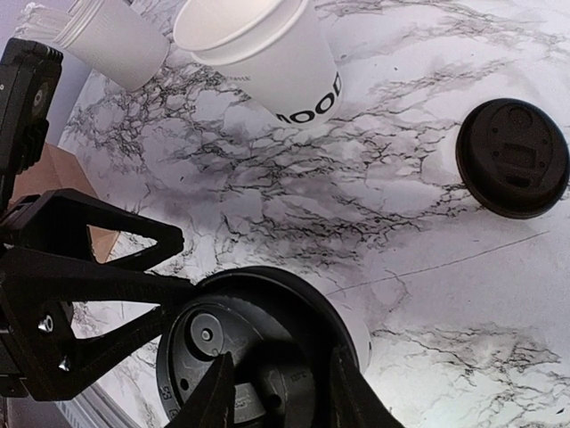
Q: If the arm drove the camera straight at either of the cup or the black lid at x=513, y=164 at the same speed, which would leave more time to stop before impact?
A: the cup
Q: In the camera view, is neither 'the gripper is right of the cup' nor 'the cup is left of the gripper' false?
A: yes
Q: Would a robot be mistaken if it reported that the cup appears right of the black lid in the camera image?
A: yes
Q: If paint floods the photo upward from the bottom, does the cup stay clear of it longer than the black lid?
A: yes
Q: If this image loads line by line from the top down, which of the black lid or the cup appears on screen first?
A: the cup
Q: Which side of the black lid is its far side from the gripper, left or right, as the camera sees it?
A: right
